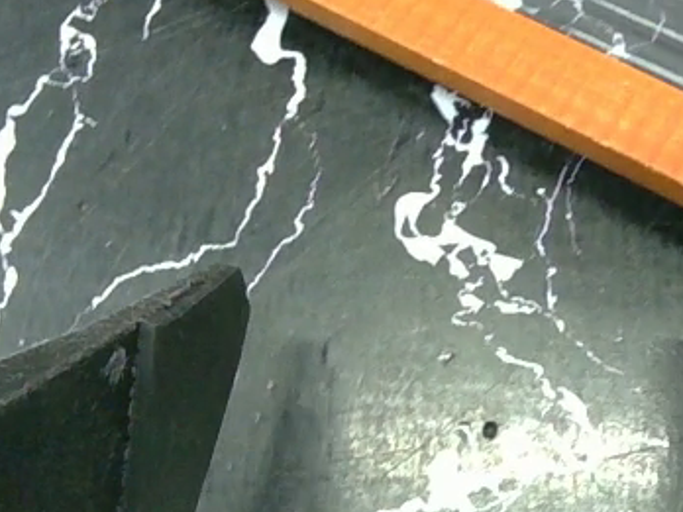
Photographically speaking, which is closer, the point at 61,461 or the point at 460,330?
the point at 61,461

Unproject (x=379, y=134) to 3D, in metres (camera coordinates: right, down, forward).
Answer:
(0.009, -0.028, 0.199)

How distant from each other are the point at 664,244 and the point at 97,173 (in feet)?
0.427

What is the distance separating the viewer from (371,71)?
206 mm

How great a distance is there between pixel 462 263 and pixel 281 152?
0.051 m

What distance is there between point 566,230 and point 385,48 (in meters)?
0.056

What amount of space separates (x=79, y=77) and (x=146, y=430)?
0.127m

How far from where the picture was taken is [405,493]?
17.2 cm

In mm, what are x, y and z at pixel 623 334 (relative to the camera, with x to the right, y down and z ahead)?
(59, 17, 173)

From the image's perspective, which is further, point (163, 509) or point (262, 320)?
point (262, 320)

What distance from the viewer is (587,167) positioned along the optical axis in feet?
0.611

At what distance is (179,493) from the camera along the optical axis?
0.427 feet

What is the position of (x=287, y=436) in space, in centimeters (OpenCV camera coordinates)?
(-1.0, 3.6, 18.1)

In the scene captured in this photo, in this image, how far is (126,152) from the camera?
211 millimetres

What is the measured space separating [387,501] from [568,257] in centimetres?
6.2

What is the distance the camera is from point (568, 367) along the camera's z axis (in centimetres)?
17.3

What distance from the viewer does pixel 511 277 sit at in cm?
18.2

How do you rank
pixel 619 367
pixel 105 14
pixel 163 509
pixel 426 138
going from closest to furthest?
pixel 163 509 < pixel 619 367 < pixel 426 138 < pixel 105 14

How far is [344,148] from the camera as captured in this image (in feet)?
0.657

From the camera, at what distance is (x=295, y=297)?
19.0cm

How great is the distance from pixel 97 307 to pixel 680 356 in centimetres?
12.5

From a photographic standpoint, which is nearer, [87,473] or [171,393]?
[87,473]

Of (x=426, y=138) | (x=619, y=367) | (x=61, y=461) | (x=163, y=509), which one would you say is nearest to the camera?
(x=61, y=461)
